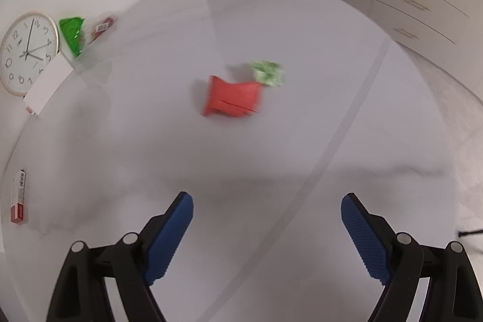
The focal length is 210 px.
Please state how far the red wrapper at pixel (232, 97) has to travel left/right, up/down and forward/back, in directions relative to the camera, to get to the green-white wrapper at pixel (268, 74).
A. left by 4.3 centimetres, down by 3.6 centimetres, forward by 2.1 centimetres B. right by 4.3 centimetres, down by 3.6 centimetres, forward by 2.1 centimetres C. right by 4.3 centimetres, up by 3.6 centimetres, forward by 2.1 centimetres D. left by 4.3 centimetres, up by 3.6 centimetres, forward by 2.1 centimetres
C.
Would the green-white wrapper at pixel (268, 74) be too wide to fit between fingers spread 2 centimetres apart?
A. Yes B. No
A.
